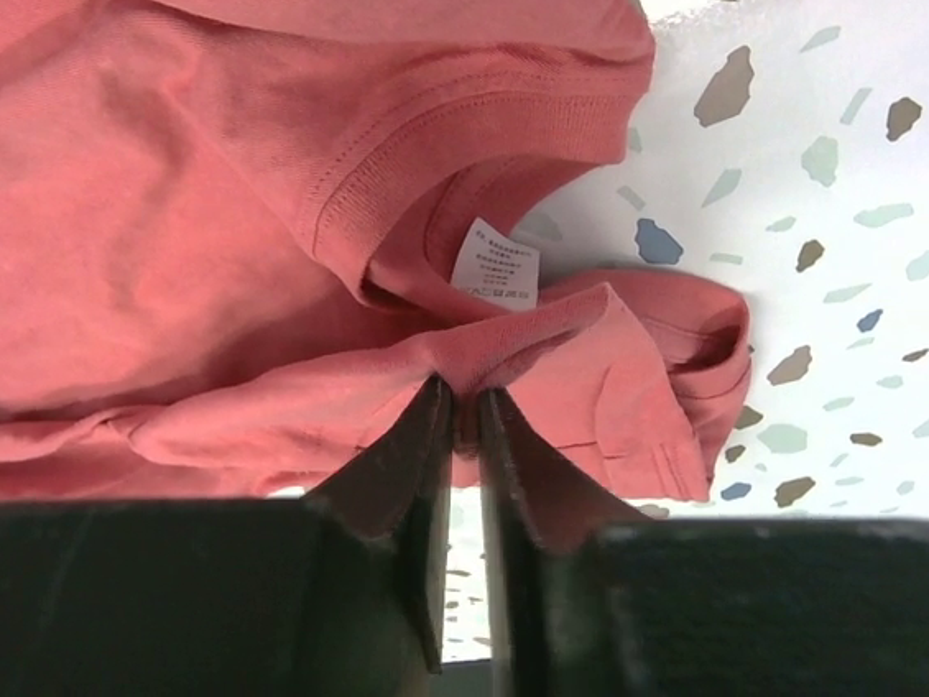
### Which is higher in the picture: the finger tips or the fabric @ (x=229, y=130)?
the fabric @ (x=229, y=130)

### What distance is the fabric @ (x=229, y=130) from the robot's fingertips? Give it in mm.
approximately 89 millimeters

